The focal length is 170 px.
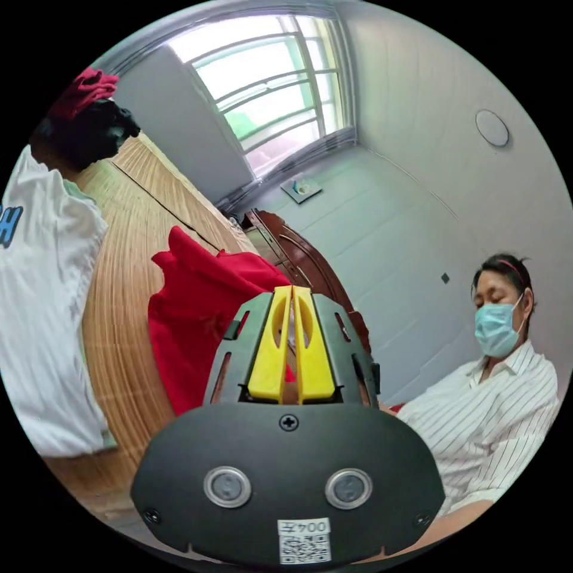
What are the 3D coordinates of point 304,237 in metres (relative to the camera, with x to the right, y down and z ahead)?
(0.178, -0.681, 2.075)

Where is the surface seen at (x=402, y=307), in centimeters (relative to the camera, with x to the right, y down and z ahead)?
(124.0, 17.9, 160.8)

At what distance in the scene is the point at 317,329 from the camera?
0.09 meters

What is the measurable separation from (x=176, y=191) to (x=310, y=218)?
1.71 metres

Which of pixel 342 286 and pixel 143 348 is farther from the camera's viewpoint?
pixel 342 286

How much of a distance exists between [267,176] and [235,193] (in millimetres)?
547

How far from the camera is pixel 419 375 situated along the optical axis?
4.570ft

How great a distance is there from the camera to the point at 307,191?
7.241 ft

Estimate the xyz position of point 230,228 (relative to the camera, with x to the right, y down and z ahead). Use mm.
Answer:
(-634, -660, 1643)

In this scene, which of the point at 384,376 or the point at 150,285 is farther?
the point at 384,376

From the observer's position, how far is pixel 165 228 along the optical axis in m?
0.46

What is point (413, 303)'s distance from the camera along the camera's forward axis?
1.58m

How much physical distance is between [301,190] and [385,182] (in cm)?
130.0

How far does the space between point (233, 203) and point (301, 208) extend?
1.01 meters

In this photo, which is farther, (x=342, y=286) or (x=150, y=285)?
(x=342, y=286)

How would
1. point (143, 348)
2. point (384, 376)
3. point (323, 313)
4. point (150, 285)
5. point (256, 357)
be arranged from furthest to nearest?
point (384, 376)
point (150, 285)
point (143, 348)
point (323, 313)
point (256, 357)

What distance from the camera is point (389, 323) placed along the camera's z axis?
5.272ft

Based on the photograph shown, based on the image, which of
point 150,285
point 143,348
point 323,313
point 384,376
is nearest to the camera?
point 323,313

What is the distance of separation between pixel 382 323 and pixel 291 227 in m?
1.61

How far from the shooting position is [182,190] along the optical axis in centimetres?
85.2

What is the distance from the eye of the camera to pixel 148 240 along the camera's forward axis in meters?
0.34

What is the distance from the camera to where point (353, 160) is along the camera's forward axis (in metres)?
2.18

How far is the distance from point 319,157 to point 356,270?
2020 mm
